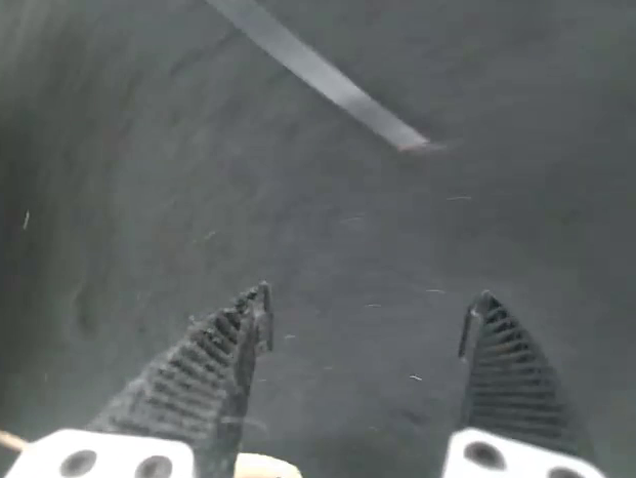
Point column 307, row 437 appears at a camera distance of 10.5 inches.
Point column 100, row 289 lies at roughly 9.5 inches from the camera.
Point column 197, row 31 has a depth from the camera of 8.3 inches.
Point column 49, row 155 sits 8.7 inches from the camera.
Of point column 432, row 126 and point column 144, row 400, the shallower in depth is point column 144, row 400.
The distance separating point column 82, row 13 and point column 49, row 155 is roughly 2.6 inches.
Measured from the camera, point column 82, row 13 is 8.2 inches away.
